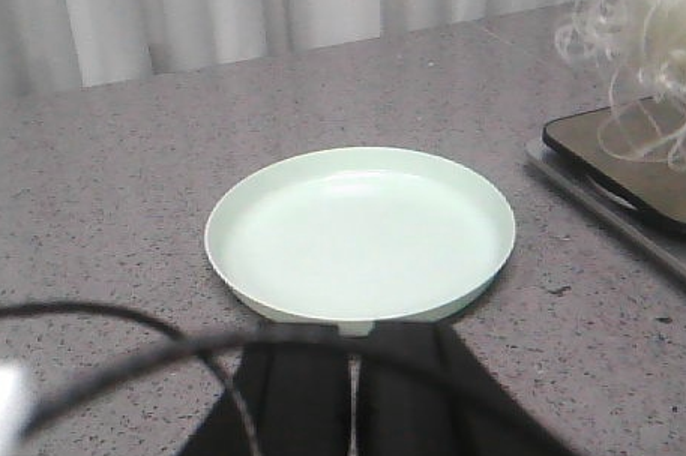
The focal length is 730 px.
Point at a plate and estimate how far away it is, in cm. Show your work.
Pixel: (350, 239)
Opposite edges: (212, 264), (511, 212)
Apparent size = sqrt((511 - 212)^2 + (264 - 212)^2) = 303 px
Actual size ≈ 17.8 cm
Distance from the camera = focal length * actual size / apparent size = 730 * 17.8 / 303 = 42.9 cm
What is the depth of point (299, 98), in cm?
65.3
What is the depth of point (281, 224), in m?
0.471
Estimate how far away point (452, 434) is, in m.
0.089
